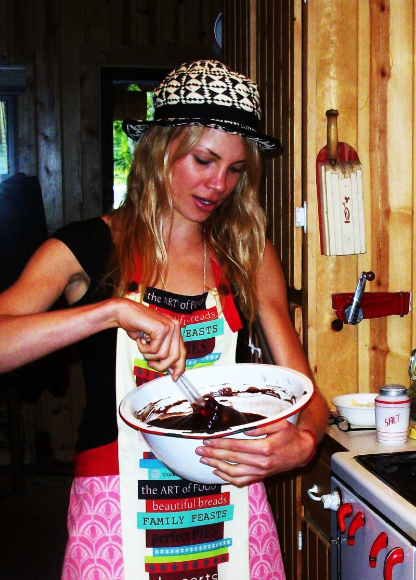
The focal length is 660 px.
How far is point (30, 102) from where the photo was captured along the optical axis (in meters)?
3.92

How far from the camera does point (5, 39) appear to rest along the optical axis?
3.91 m

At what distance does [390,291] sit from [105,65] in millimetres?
2707

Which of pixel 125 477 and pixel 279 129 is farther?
pixel 279 129

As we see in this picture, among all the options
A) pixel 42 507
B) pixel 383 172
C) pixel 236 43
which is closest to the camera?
pixel 383 172

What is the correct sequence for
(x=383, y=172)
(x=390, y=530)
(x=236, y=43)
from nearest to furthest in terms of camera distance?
1. (x=390, y=530)
2. (x=383, y=172)
3. (x=236, y=43)

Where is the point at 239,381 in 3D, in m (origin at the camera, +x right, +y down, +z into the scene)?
(0.06, 0.18, 1.33)

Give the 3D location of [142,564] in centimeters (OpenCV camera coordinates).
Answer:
(-13, 54, 128)

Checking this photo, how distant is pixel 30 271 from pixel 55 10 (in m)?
3.17

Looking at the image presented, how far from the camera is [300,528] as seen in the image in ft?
6.24

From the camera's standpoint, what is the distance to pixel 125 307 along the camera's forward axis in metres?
1.15

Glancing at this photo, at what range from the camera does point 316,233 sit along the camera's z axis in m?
1.87

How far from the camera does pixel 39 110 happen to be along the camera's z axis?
3916 mm

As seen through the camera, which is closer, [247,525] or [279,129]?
[247,525]

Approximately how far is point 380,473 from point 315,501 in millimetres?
475

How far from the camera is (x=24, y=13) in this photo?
12.8 ft

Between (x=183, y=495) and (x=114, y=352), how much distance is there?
317mm

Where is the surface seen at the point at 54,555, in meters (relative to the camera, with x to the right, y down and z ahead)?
(-0.71, 1.22, 3.02)

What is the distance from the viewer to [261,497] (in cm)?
138

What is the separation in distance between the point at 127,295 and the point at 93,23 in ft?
10.2

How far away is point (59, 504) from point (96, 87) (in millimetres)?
2408

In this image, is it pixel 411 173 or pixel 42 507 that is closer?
pixel 411 173

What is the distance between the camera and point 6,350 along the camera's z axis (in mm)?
1143
